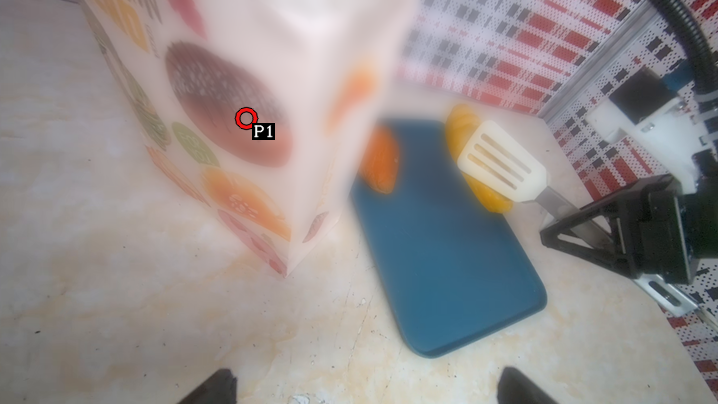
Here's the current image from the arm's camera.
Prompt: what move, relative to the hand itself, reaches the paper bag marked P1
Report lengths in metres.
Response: left by 0.062 m, up by 0.073 m, forward by 0.094 m

